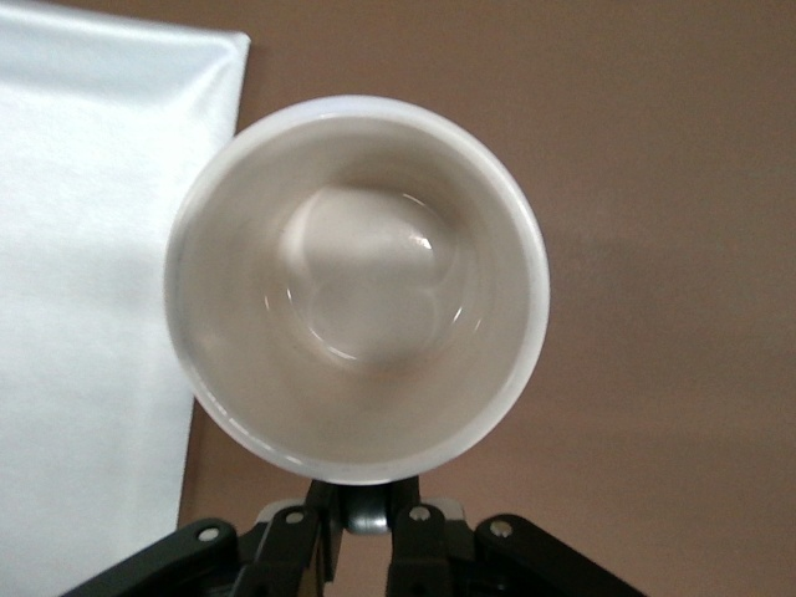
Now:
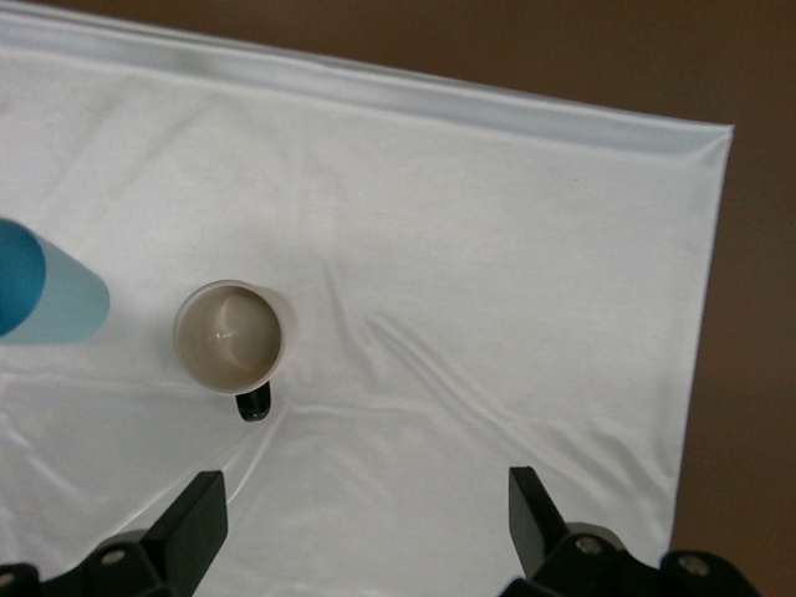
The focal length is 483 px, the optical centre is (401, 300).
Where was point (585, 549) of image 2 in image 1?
on the gripper
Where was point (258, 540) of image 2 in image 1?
out of view
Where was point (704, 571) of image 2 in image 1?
on the gripper
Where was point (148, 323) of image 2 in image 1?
out of view
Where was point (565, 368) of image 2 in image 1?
out of view
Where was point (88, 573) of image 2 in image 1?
on the gripper
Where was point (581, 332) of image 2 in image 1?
out of view
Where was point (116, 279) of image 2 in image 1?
out of view
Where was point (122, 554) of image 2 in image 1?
on the gripper
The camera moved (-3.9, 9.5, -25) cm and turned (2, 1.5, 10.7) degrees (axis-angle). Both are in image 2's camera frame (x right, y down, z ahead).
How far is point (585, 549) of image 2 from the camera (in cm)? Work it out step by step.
In image 1: it moves with the camera, so can't triangulate
Estimated depth: about 10.3 cm
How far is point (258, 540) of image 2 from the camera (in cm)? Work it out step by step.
In image 1: out of view, so can't triangulate
Estimated depth: about 44.8 cm
